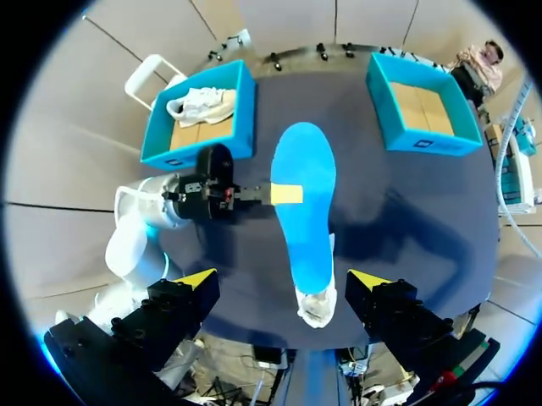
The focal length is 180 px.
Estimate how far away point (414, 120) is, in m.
0.436
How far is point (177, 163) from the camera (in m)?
0.509
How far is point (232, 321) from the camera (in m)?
0.509
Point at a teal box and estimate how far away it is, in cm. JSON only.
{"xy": [232, 75], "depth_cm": 45.8}
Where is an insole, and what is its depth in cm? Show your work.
Location: (303, 161)
Edges: (275, 208), (329, 208)
Size in the image = 329 - 275 = 54 px
Physical size ≈ 6.9 cm
Depth = focal length · physical size / size in the image = 180 · 6.9 / 54 = 23.0 cm
